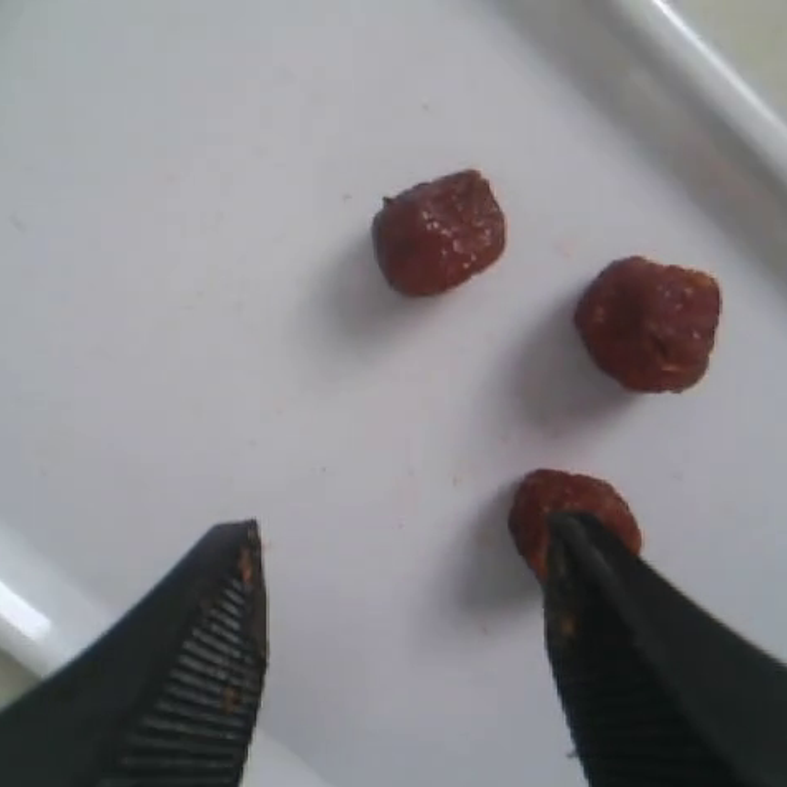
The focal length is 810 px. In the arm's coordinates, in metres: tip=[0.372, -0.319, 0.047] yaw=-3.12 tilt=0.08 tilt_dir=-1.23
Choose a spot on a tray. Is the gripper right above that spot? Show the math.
Tray: at (136, 339)
Going straight down, the gripper lands at: (403, 425)
Offset right in the picture ≈ -0.059 m
Offset up in the picture ≈ 0.018 m
Picture right, in the arm's axes = (cos(yaw), sin(yaw)) = (cos(-3.12), sin(-3.12)) = (-1.000, -0.022)
Picture up, in the arm's axes = (-sin(yaw), cos(yaw)) = (0.022, -1.000)
Move = offset right · picture right + offset up · picture up = -0.059 · (-1.000, -0.022) + 0.018 · (0.022, -1.000) = (0.059, -0.017) m
Goal = tip + move = (0.372, -0.319) + (0.059, -0.017) = (0.431, -0.336) m
Length of the move = √(0.059² + (-0.017)²) = 0.061 m
Lined up (within 0.02 m)? 0.061 ≥ 0.02, so no
